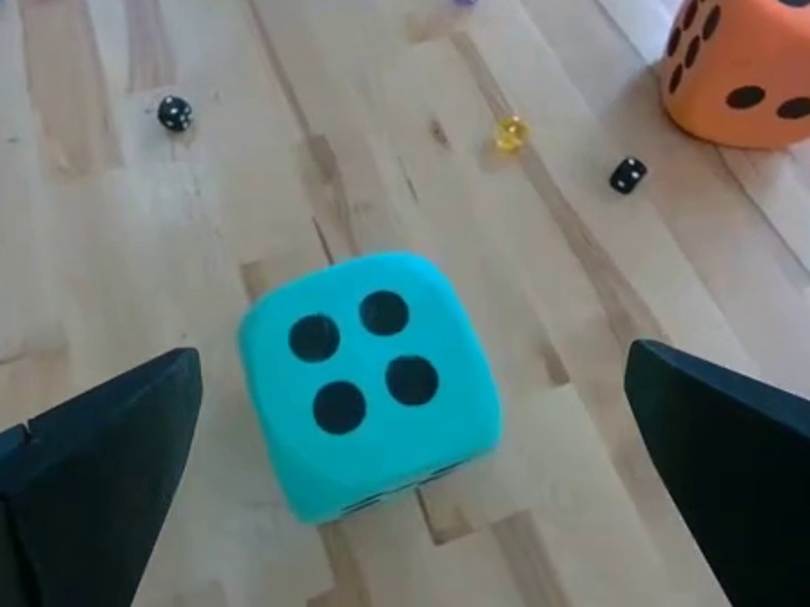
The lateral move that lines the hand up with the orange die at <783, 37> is 17.8 cm to the right.
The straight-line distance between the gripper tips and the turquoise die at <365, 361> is 9.1 cm.
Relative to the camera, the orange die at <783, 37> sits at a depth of 26.9 cm.
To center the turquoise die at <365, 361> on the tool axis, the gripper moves 1.3 cm to the left and 4.0 cm down.
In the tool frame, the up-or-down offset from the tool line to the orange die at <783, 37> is 6.5 cm up.
